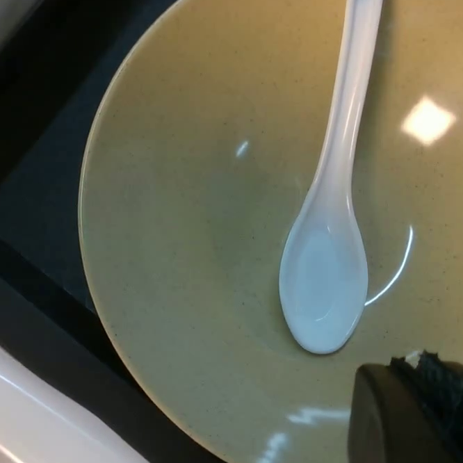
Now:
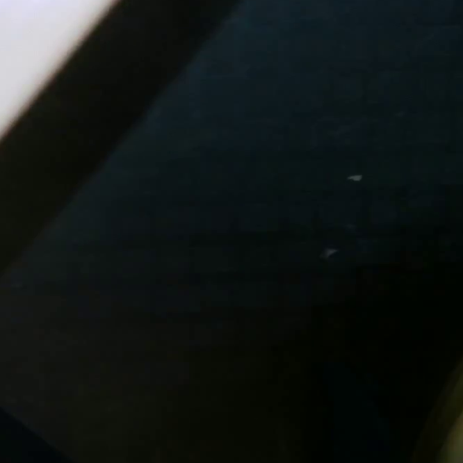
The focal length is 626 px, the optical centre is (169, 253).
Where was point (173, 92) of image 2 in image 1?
[90, 86]
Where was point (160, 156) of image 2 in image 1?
[86, 113]
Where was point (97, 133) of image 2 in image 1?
[58, 106]
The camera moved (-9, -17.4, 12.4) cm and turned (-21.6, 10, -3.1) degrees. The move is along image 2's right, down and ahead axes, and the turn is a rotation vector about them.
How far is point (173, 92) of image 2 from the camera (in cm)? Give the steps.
In image 1: (90, 86)
Lens distortion: small
Without the rotation = (90, 86) rotated by (21.6, -10, 3.1) degrees = (-36, -235)
Shift in y = -235 − 92 = -327 px
Pixels from centre = -235 − 253 = -488 px
Depth = (focal length × move down − pixels from centre × move ahead) / shift = (626 × (-17.4) − (-488) × 12.4) / (-327) = (-10892.4 − (-6051.2)) / (-327) = -4841.2 / (-327) = 14.8 cm
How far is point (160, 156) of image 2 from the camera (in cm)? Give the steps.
In image 1: (86, 113)
Lens distortion: small
Without the rotation = (86, 113) rotated by (21.6, -10, 3.1) degrees = (-40, -196)
Shift in y = -196 − 156 = -352 px
Pixels from centre = -196 − 253 = -449 px
Depth = (focal length × move down − pixels from centre × move ahead) / shift = (626 × (-17.4) − (-449) × 12.4) / (-352) = (-10892.4 − (-5567.6)) / (-352) = -5324.8 / (-352) = 15.1 cm
